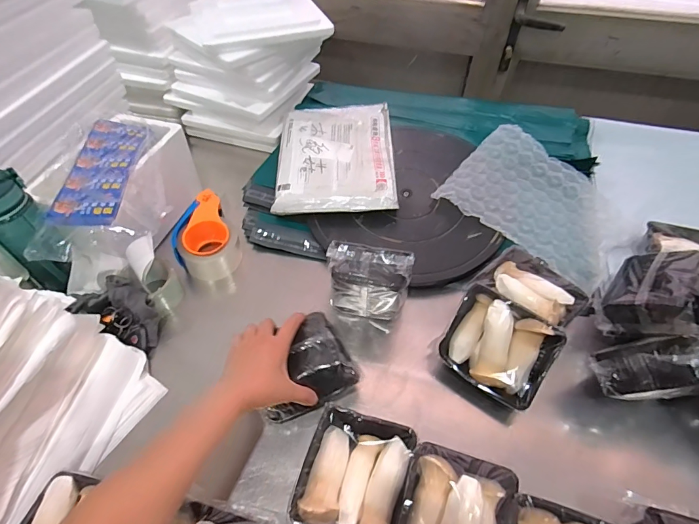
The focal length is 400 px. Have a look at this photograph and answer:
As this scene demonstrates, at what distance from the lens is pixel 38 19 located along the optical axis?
2.023 ft

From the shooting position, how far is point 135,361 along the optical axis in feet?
1.877

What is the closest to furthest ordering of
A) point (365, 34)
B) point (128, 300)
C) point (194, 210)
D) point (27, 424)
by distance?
point (27, 424)
point (128, 300)
point (194, 210)
point (365, 34)

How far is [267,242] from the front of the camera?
767 mm

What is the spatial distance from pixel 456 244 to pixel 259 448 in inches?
18.23

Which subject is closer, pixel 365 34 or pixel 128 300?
pixel 128 300

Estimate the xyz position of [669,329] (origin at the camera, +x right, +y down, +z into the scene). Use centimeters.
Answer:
(41.6, 8.8, 54.3)

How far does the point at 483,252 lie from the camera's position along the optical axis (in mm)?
725

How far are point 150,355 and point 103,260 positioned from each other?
17.7cm

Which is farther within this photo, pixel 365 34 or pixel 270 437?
pixel 365 34

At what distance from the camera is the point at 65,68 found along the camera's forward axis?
2.187 ft

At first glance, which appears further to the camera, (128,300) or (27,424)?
(128,300)

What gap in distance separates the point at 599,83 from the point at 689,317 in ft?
2.780

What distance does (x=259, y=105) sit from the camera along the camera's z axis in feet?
2.848

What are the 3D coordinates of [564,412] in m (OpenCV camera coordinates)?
(0.304, 0.214, 0.584)

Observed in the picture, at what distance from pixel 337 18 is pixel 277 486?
3.792ft

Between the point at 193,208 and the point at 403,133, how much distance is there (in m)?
0.474

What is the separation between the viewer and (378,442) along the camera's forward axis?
510mm

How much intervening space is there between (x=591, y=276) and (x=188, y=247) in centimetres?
70.4

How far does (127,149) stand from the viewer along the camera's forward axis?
0.670 m

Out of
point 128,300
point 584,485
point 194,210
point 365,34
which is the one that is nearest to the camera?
point 584,485

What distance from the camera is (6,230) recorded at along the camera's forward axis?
550mm

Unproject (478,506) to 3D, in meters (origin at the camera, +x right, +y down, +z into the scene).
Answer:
(0.140, 0.267, 0.445)
